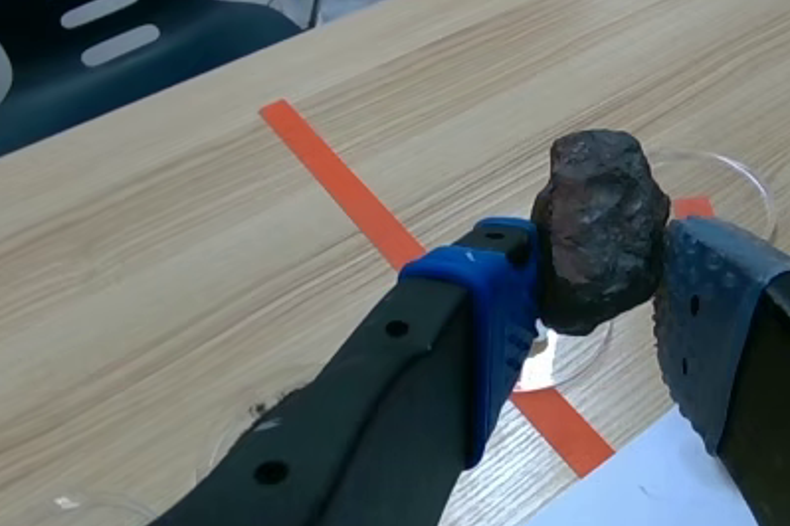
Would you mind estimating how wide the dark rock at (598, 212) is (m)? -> ~0.023 meters.
